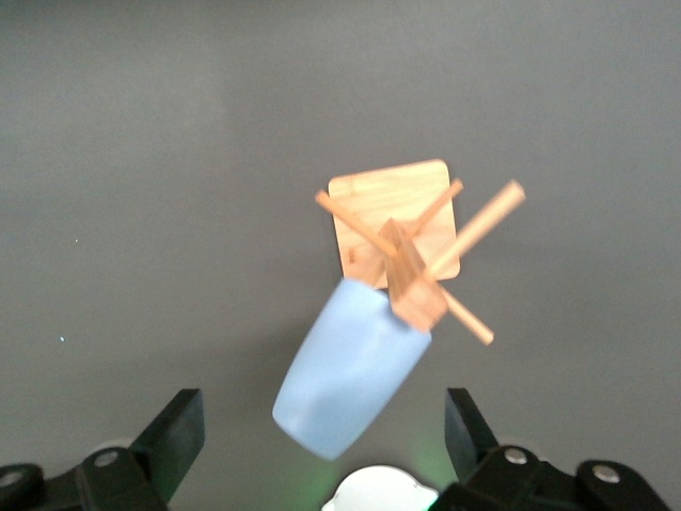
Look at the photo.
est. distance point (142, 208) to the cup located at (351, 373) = 45.9 centimeters
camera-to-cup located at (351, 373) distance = 25.9 centimeters
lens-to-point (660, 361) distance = 58.7 centimeters
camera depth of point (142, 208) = 58.7 centimeters
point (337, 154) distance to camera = 55.6 centimeters
